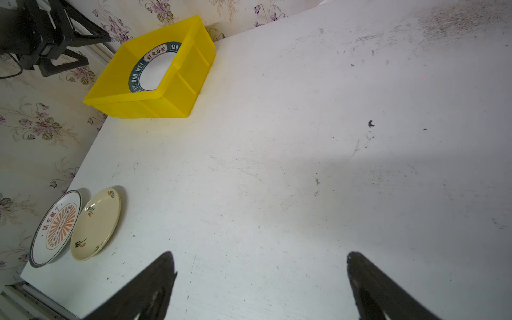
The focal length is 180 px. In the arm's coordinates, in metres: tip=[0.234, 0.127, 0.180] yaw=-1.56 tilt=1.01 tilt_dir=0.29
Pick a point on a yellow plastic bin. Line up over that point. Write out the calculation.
Yellow plastic bin: at (169, 96)
Spot straight below the gripper: (309, 259)
Offset right in the image ≈ -0.259 m
Offset up in the image ≈ 0.307 m
Image right, in the arm's axes = (cos(yaw), sin(yaw)) = (cos(-1.56), sin(-1.56)) = (0.011, -1.000)
Image up, in the arm's axes = (-sin(yaw), cos(yaw)) = (1.000, 0.011)
Move = offset right × image right + offset up × image up = -0.259 × (0.011, -1.000) + 0.307 × (1.000, 0.011) = (0.304, 0.262) m
New position = tip + move = (0.234, 0.127) + (0.304, 0.262) = (0.538, 0.389) m
Distance to move = √(0.304² + 0.262²) = 0.401 m
Lined up to begin with (within 0.02 m)? 0.401 ≥ 0.02, so no
